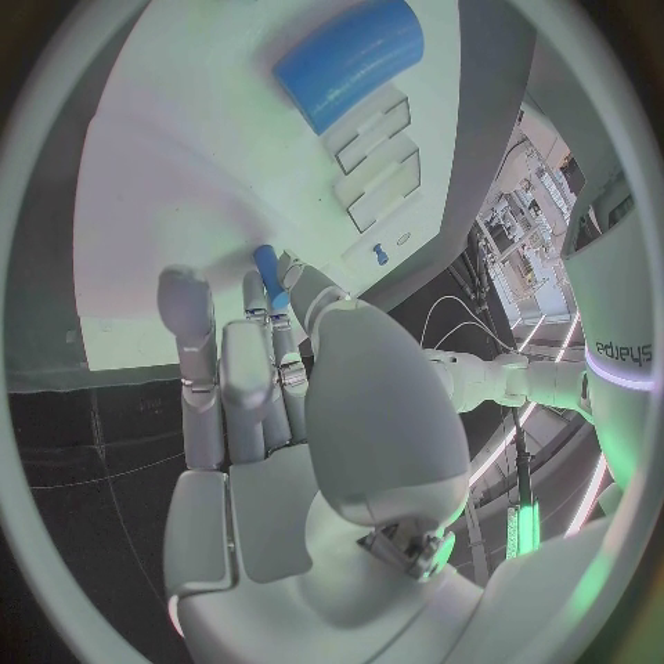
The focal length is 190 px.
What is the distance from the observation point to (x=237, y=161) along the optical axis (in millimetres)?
78

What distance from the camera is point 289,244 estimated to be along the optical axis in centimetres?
15.5

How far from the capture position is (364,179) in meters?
0.11

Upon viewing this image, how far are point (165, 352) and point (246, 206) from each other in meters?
0.19

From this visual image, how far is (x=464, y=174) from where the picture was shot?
177 millimetres

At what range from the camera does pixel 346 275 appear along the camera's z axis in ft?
0.85

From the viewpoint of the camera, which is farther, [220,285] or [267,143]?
[220,285]

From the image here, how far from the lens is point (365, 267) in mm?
268

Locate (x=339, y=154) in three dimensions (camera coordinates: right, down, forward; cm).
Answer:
(0.9, -8.7, 9.5)

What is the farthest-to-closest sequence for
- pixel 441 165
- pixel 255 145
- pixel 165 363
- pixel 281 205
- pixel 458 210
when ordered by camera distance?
pixel 458 210
pixel 165 363
pixel 441 165
pixel 281 205
pixel 255 145

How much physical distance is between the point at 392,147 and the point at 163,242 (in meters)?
0.16

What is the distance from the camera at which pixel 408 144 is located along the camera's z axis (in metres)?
0.10

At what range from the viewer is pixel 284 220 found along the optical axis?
5.15 inches

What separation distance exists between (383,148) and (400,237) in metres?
0.15

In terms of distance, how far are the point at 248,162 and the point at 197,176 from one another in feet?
0.09

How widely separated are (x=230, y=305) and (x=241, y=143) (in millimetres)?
132

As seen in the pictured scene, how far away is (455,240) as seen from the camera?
1.305 ft

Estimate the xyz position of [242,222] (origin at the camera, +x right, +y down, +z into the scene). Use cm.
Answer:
(-5.6, -5.9, 11.2)

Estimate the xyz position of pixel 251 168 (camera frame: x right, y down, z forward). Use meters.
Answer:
(-0.042, -0.074, 0.085)

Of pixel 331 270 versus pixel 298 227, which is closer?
pixel 298 227

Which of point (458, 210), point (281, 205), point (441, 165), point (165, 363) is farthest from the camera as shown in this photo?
point (458, 210)

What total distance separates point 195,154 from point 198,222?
1.41 inches
